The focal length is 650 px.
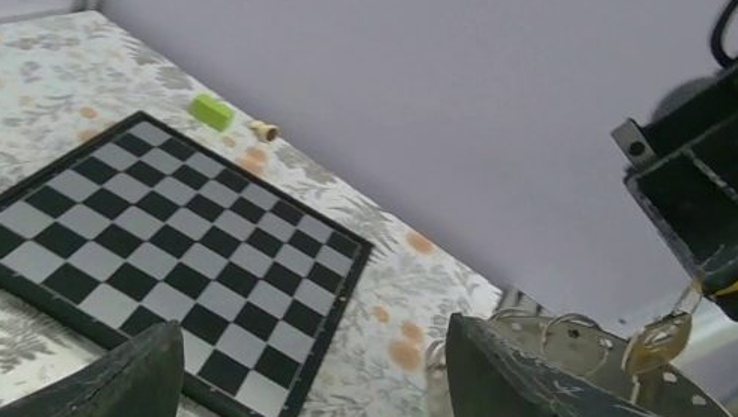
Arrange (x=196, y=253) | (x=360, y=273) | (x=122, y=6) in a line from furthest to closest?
(x=122, y=6)
(x=360, y=273)
(x=196, y=253)

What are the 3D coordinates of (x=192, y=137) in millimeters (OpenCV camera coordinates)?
(-219, -86, 789)

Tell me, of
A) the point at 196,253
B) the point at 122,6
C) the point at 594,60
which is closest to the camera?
the point at 196,253

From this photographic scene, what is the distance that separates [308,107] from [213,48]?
0.163 meters

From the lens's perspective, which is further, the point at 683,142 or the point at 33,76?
the point at 33,76

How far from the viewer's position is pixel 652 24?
0.718 meters

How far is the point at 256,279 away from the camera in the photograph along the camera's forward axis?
61.0cm

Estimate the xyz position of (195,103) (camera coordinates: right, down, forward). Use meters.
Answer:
(-0.227, -0.136, 0.836)

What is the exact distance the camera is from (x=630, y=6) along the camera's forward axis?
720mm

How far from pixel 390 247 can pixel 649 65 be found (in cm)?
35.1

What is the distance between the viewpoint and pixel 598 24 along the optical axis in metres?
0.736

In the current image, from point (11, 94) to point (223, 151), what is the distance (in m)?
0.245

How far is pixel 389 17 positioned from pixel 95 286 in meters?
0.491

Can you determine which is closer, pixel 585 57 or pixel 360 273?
pixel 360 273

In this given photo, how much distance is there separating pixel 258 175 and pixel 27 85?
28.1cm

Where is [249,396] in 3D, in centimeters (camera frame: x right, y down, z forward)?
(-9.5, 14.9, 49.7)

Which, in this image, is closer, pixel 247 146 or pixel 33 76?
pixel 33 76

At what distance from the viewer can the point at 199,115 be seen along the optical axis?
83.3 cm

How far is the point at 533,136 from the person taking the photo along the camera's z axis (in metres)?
0.800

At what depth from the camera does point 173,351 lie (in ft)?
0.437

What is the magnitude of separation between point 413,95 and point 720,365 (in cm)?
49.4

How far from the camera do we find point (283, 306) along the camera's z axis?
59.9cm

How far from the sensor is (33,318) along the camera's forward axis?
0.482 m
